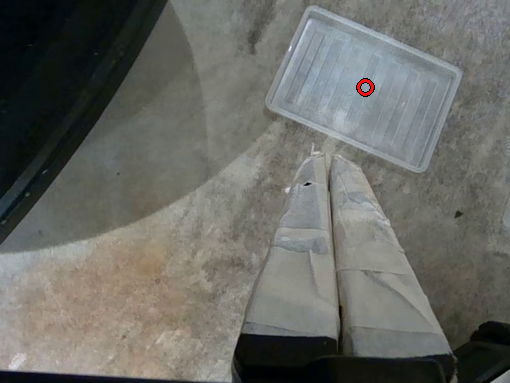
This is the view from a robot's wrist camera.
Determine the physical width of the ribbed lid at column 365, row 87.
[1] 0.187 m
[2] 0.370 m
1
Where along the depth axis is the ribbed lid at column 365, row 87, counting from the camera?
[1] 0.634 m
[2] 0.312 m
1
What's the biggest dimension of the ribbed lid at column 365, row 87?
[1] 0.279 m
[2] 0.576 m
1
